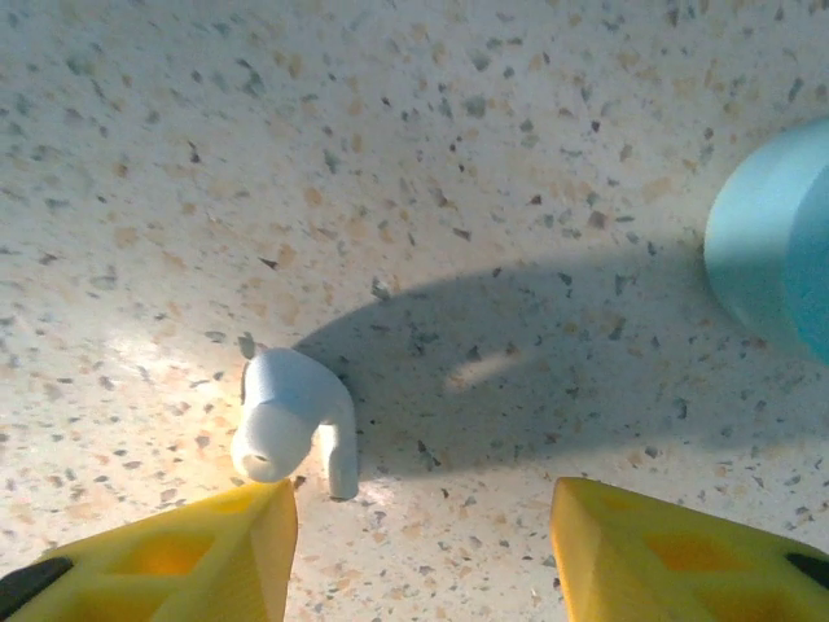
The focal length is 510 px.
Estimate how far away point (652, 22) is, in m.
0.082
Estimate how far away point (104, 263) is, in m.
0.088
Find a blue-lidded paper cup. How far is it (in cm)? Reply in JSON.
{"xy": [767, 233], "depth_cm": 7.1}
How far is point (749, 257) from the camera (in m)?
0.076
